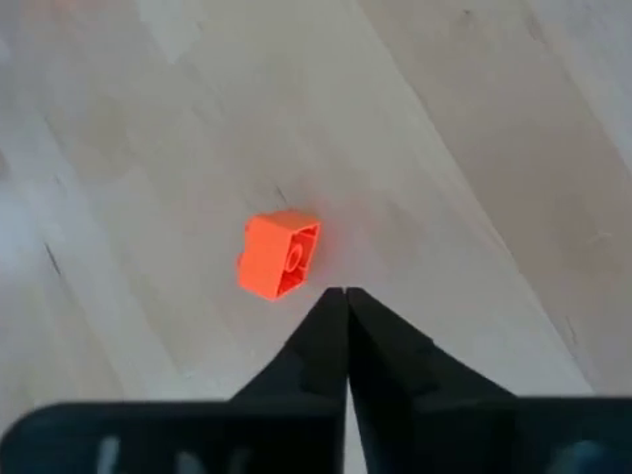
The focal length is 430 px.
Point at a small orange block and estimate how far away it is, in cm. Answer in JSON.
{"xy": [279, 232], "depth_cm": 17.6}
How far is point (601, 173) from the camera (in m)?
0.155
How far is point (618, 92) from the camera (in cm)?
15.0
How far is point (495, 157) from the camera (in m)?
0.168
